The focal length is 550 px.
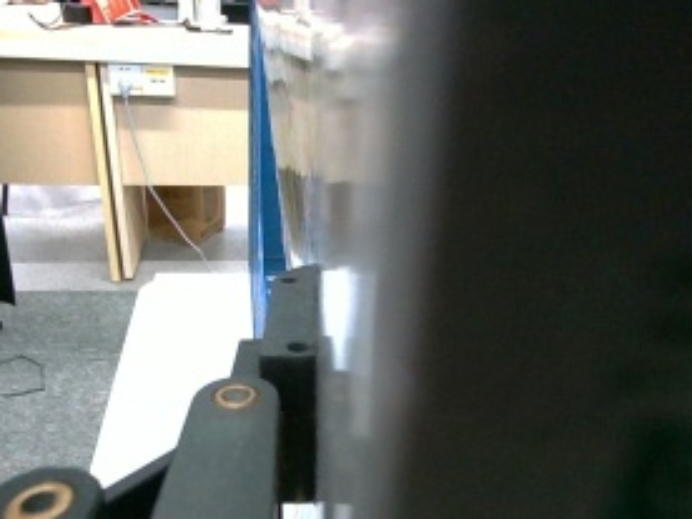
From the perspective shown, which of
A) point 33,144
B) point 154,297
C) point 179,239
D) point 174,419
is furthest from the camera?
point 179,239

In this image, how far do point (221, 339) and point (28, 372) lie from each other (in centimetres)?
114.2

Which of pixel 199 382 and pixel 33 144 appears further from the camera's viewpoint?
pixel 33 144

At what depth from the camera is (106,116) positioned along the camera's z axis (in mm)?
1485

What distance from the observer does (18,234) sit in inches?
77.22

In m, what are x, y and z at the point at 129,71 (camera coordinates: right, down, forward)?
(-0.585, -0.507, 1.445)

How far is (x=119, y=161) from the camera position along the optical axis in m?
1.56

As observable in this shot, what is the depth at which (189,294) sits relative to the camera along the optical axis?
471 millimetres

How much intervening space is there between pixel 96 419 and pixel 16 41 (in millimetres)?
980

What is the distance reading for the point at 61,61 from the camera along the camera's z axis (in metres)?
1.41

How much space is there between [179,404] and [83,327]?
130.5 cm

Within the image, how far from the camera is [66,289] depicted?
1.66 m

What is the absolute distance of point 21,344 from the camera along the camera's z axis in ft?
4.57

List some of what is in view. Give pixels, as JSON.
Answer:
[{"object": "blurred cover", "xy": [602, 282]}]

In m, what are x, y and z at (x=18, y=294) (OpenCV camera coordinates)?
(-0.994, 0.107, 1.596)

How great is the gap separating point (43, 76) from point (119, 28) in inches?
11.58

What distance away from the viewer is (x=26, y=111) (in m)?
1.45
